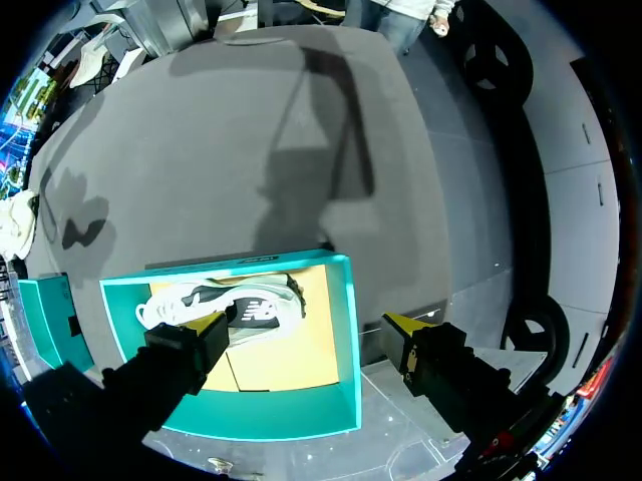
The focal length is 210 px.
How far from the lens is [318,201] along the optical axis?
1.221 ft

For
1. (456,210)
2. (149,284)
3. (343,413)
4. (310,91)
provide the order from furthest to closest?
(456,210), (310,91), (149,284), (343,413)

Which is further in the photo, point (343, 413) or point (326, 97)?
point (326, 97)

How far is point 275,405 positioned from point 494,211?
198.0 cm

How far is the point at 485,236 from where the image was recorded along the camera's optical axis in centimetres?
131.0

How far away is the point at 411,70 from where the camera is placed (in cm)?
123.6

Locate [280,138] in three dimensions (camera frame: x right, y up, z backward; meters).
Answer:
(-0.063, 0.190, -0.364)

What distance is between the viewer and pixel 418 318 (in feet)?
1.307

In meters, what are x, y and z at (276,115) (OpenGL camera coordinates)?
(-0.074, 0.244, -0.362)

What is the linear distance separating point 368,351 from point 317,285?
18.4 centimetres

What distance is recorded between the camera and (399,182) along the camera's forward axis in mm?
392

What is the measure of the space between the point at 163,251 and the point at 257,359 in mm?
279

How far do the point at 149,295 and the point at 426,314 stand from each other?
0.589 metres

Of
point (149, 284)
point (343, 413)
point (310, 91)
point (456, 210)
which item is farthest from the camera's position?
point (456, 210)

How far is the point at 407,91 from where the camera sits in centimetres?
39.8

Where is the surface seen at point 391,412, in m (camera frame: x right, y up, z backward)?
(0.204, -0.454, -0.392)

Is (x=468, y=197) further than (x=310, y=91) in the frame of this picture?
Yes

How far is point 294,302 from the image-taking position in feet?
0.912

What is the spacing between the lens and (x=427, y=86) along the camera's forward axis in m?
1.249

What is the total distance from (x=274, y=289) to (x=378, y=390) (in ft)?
1.155

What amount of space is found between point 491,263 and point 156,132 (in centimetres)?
214.1

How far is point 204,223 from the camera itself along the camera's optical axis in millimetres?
348

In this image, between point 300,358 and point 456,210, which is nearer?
point 300,358
